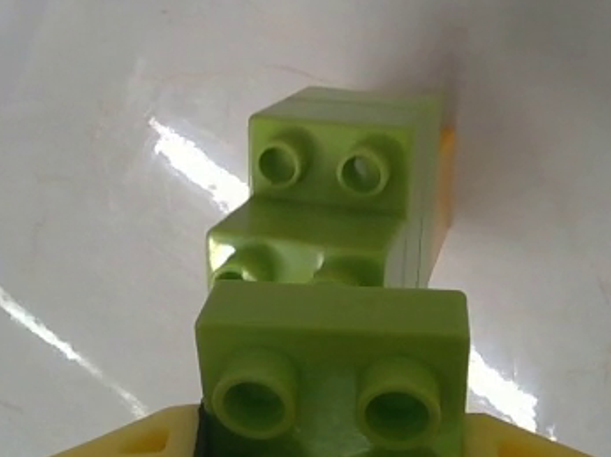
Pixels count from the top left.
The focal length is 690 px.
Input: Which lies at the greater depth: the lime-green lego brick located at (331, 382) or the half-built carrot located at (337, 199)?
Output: the half-built carrot
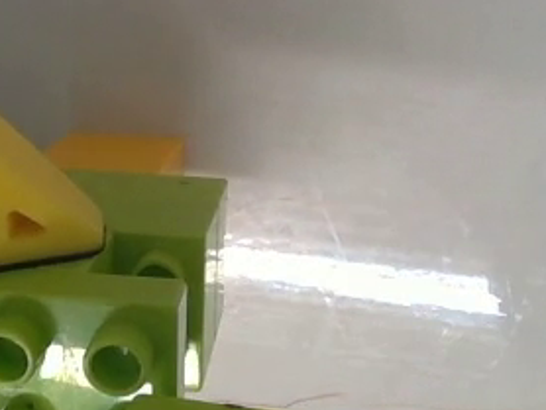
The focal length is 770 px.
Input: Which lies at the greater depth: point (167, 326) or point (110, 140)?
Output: point (110, 140)
